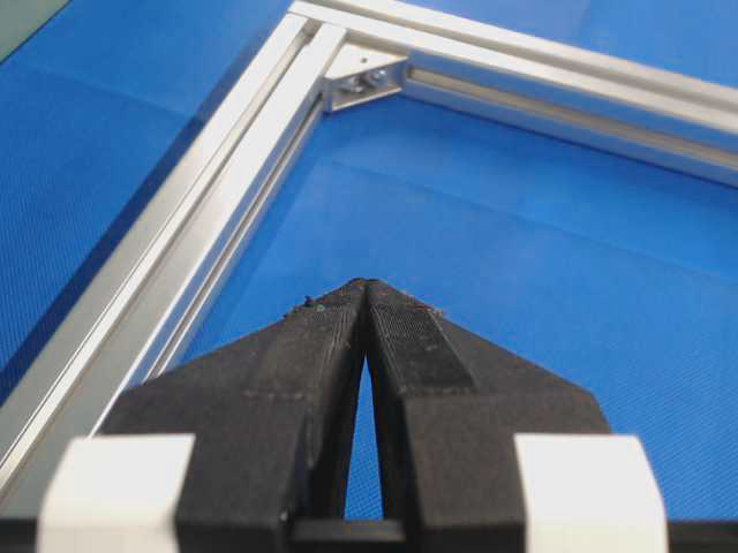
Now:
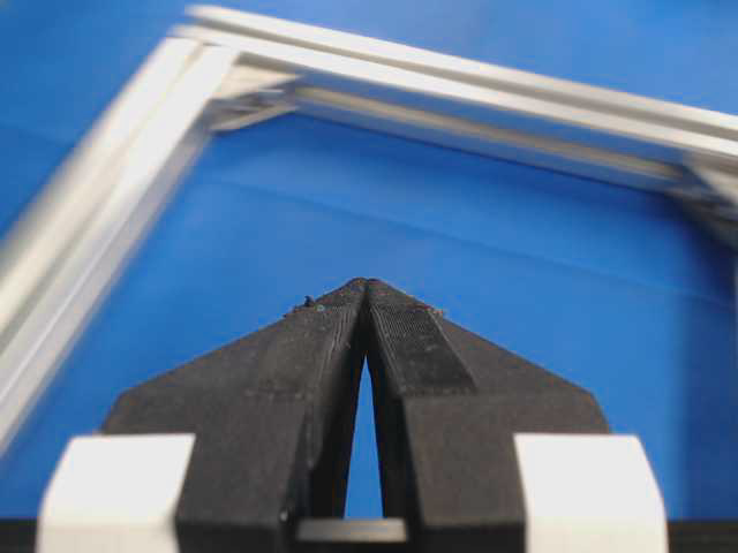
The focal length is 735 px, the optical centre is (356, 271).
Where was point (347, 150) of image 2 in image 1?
[457, 136]
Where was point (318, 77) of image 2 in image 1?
[431, 60]
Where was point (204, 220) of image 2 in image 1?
[314, 203]
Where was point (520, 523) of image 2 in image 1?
on the gripper
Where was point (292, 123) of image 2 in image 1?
[399, 106]
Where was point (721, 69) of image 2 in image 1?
out of view
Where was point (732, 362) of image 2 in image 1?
out of view
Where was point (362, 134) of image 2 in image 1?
[471, 120]
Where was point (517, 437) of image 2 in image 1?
on the gripper
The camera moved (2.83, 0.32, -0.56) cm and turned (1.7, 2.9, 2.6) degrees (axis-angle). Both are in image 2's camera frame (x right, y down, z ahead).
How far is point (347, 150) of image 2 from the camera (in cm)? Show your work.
Same point in image 1: (457, 136)
Lens distortion: small
Corrected for the turn = (457, 136) rotated by (-1.7, -2.9, -2.6) degrees = (413, 156)
Parallax in x = 413 - 347 = 66 px
Pixels from centre = 413 - 356 = 57 px
Depth = (focal length * move right - pixels from centre * move ahead) / parallax = (735 * 2.83 - 57 * (-0.56)) / 66 = (2080.05 - (-31.92)) / 66 = 2111.97 / 66 = 32.0 cm
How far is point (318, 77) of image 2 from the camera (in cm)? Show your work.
Same point in image 1: (431, 60)
Lens distortion: small
Corrected for the turn = (431, 60) rotated by (-1.7, -2.9, -2.6) degrees = (384, 82)
Parallax in x = 384 - 318 = 66 px
Pixels from centre = 384 - 356 = 28 px
Depth = (focal length * move right - pixels from centre * move ahead) / parallax = (735 * 2.83 - 28 * (-0.56)) / 66 = (2080.05 - (-15.68)) / 66 = 2095.73 / 66 = 31.8 cm
